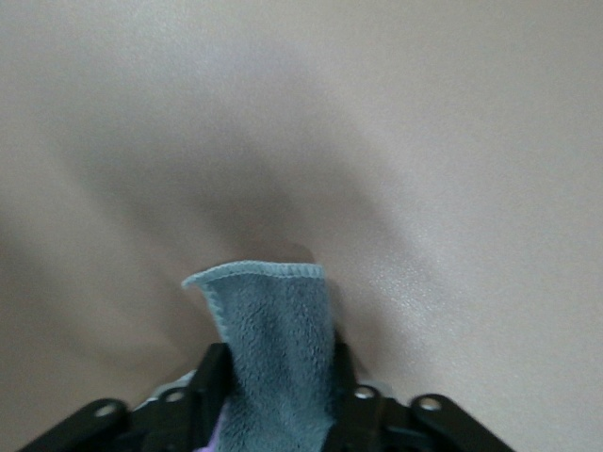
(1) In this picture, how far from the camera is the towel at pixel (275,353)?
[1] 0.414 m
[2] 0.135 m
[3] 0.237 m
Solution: [2]
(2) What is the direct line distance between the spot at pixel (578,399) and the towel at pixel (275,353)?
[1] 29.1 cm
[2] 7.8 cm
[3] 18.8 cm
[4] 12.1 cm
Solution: [4]
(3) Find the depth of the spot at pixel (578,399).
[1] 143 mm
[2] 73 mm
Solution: [1]
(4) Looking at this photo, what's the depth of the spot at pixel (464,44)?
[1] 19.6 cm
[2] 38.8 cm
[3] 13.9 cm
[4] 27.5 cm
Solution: [3]
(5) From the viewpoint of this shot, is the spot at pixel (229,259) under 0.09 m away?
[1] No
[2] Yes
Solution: [1]
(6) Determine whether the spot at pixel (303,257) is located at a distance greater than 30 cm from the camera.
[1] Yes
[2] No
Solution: [2]
